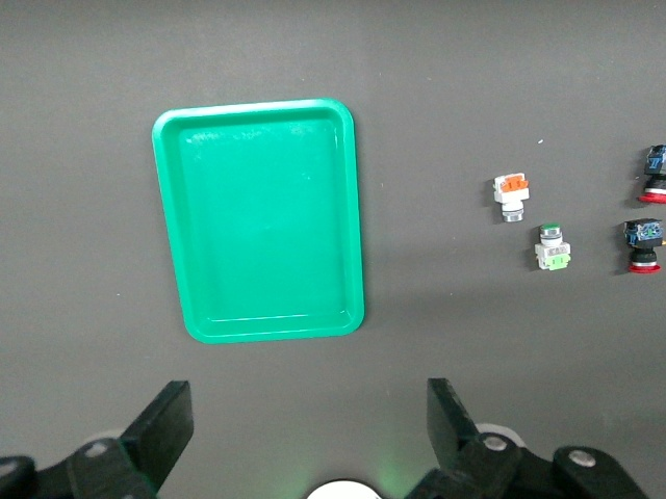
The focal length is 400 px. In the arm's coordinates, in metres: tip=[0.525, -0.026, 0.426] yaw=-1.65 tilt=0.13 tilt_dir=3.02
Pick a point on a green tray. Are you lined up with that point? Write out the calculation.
Green tray: at (260, 218)
Spot straight below the gripper: (330, 232)
Offset right in the picture ≈ -0.099 m
Offset up in the picture ≈ 0.022 m
Picture right, in the arm's axes = (cos(yaw), sin(yaw)) = (cos(-1.65), sin(-1.65)) = (-0.079, -0.997)
Picture up, in the arm's axes = (-sin(yaw), cos(yaw)) = (0.997, -0.079)
Move = offset right × picture right + offset up × picture up = -0.099 × (-0.079, -0.997) + 0.022 × (0.997, -0.079) = (0.030, 0.097) m
Target = tip + move = (0.525, -0.026) + (0.030, 0.097) = (0.555, 0.071) m
Distance to move = √(0.030² + 0.097²) = 0.102 m
Lined up (within 0.02 m)? 0.102 ≥ 0.02, so no
